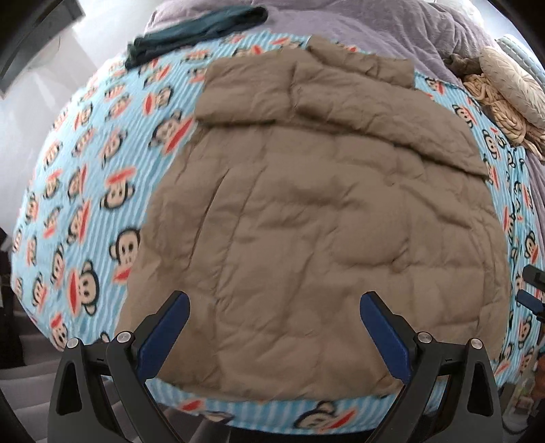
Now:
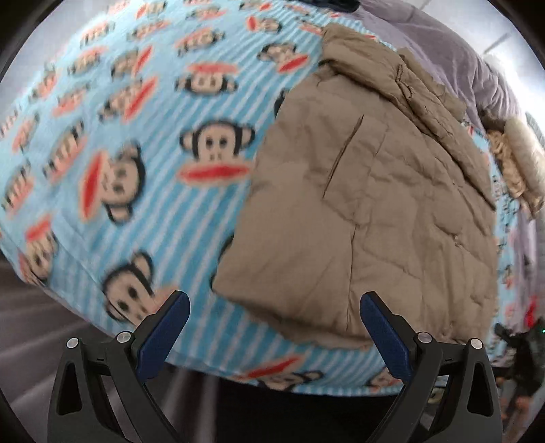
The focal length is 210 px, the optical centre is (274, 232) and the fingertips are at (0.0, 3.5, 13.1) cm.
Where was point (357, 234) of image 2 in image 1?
[217, 308]
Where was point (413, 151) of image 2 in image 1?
[291, 181]
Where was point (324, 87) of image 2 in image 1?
[192, 156]
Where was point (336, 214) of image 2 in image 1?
[198, 292]
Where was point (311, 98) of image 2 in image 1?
[164, 189]
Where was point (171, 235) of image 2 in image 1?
[114, 319]
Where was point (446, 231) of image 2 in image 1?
[365, 264]
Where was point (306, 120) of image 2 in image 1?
[160, 215]
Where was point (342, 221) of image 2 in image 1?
[203, 297]
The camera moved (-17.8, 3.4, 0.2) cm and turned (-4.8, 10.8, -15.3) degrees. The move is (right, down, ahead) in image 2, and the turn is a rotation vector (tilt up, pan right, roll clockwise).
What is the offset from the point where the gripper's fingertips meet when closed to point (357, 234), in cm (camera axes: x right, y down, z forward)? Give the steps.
Same point in image 1: (217, 308)
Lens distortion: small
Corrected for the turn = (217, 308) rotated by (4.8, -10.8, 15.3) degrees = (157, 270)
Disparity in x = 157 - 357 = -200 px
Pixels from centre = 157 - 274 = -117 px
Depth = (focal length · move right - pixels from centre · move ahead) / disparity = (210 · (-17.8) - (-117) · 0.2) / (-200) = (-3738 - (-23.4)) / (-200) = -3714.6 / (-200) = 18.6 cm
Right of the camera ≈ 7.8 cm
Down from the camera ≈ 0.2 cm
From the fingertips = (right, down, depth) - fingertips = (7.8, 0.2, 18.6) - (0.0, 3.5, 13.1) = (7.8, -3.3, 5.5) cm
Between the fingers? no
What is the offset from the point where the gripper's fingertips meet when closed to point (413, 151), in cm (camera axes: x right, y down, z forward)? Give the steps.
Same point in image 1: (291, 181)
Lens distortion: too large to triangulate
Depth ≈ 21.0 cm
Right of the camera ≈ 17.7 cm
Down from the camera ≈ -10.4 cm
From the fingertips = (right, down, depth) - fingertips = (17.7, -10.4, 21.0) - (0.0, 3.5, 13.1) = (17.7, -13.9, 7.9) cm
Between the fingers? no
